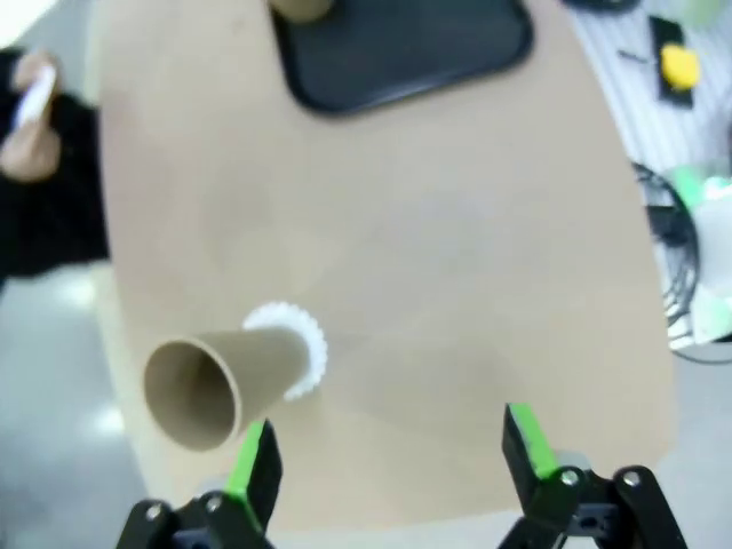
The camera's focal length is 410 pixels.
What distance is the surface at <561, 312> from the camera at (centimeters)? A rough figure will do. 35
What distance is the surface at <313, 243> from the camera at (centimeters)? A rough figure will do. 40
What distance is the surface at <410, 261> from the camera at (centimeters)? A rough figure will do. 38
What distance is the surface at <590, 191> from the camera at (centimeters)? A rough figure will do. 34
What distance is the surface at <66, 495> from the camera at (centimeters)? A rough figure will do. 164
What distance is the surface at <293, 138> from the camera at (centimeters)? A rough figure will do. 40
